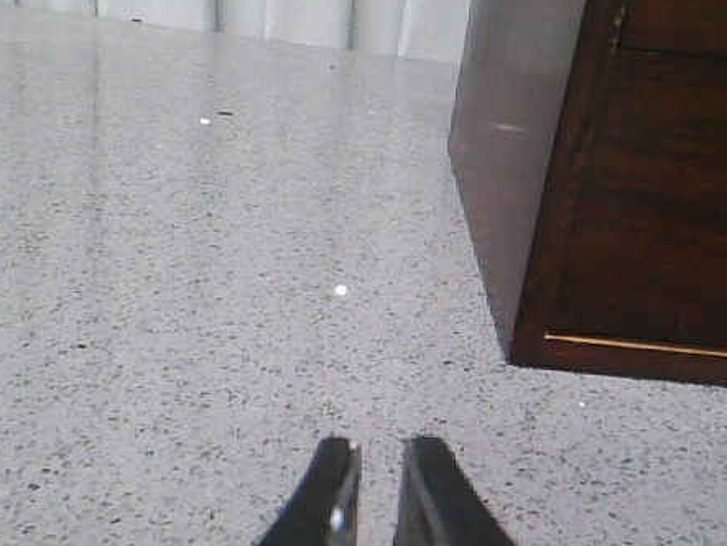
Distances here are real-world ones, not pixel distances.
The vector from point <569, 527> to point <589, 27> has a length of 15 cm.
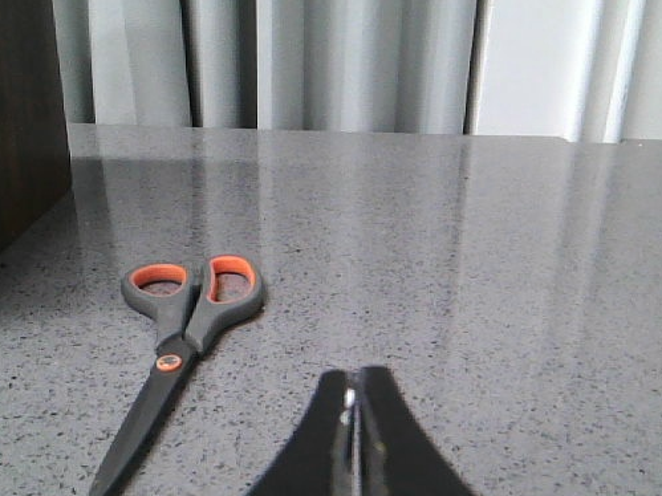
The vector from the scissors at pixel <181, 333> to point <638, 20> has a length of 64 cm.
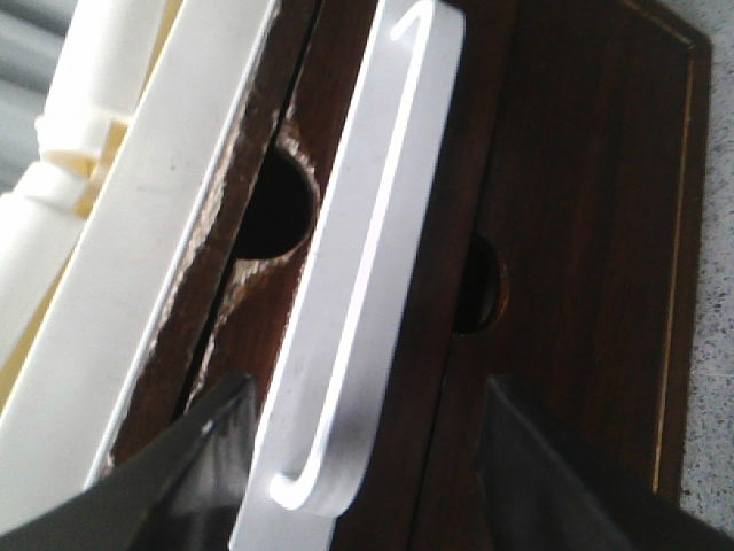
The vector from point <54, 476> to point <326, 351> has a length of 8 cm.
